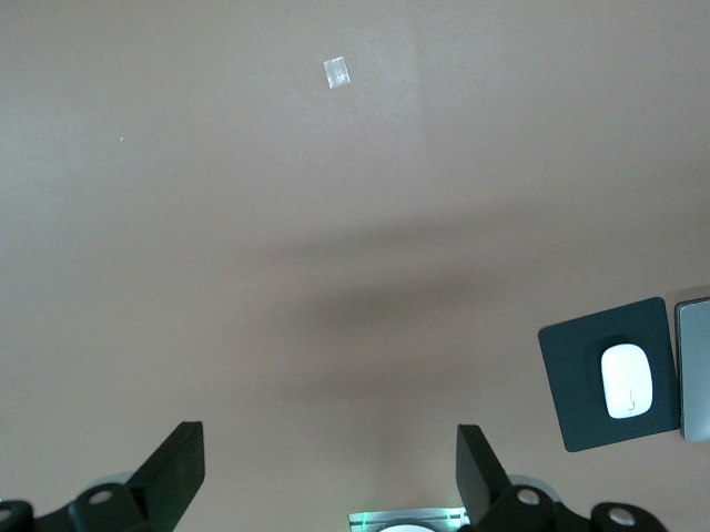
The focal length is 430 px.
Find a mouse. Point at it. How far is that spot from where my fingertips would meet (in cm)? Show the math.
Where the fingertips would meet: pixel (331, 433), depth ~ 16.4 cm
Mouse: pixel (627, 379), depth ~ 56.6 cm
Ahead = object depth - fingertip depth = 56.6 - 16.4 = 40.2 cm
Right of the fingertips ~ 36.8 cm
Down from the fingertips ~ 8.2 cm
Straight-line distance = sqrt(ahead**2 + right**2 + down**2) = sqrt(40.2**2 + 36.8**2 + 8.2**2) = 55.1 cm
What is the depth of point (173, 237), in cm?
56.6
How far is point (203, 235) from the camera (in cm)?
56.2
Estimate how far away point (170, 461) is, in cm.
12.4
